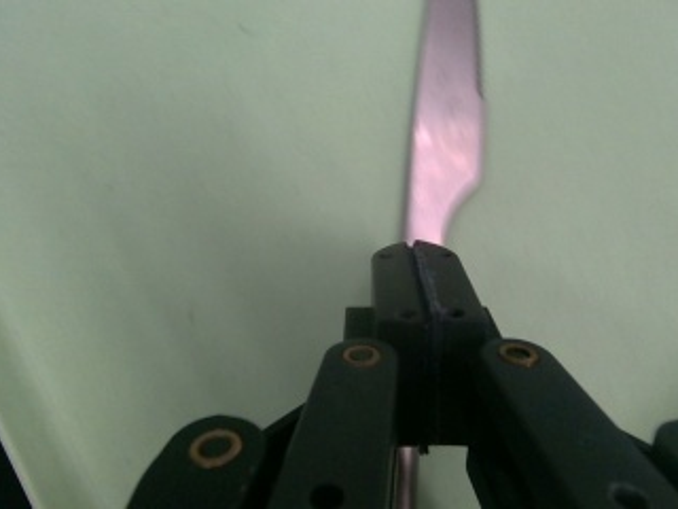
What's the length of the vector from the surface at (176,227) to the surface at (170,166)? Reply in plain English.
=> Somewhere around 2.0 centimetres.
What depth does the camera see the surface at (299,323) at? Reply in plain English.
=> Looks like 13.8 centimetres.
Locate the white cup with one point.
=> I can't spot any white cup.
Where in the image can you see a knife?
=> (443,136)
